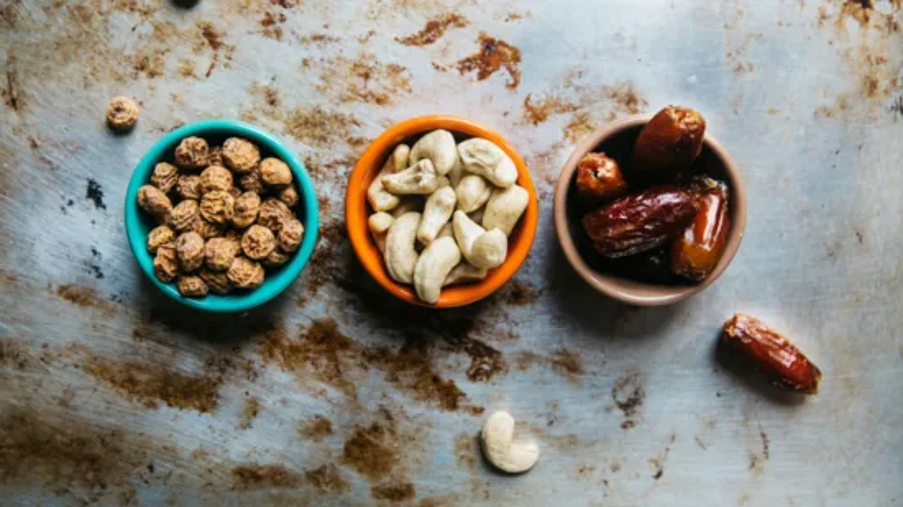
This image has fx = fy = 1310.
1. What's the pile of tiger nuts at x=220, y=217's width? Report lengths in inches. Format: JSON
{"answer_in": 2.6}
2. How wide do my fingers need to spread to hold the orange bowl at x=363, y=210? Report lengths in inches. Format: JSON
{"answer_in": 2.9}
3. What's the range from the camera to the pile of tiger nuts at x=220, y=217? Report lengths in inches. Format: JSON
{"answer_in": 20.0}
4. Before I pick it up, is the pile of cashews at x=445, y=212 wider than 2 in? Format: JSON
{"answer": true}
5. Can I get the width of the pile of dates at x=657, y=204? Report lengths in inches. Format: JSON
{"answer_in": 2.5}
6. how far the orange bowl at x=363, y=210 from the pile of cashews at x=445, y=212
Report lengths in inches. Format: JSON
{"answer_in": 1.3}
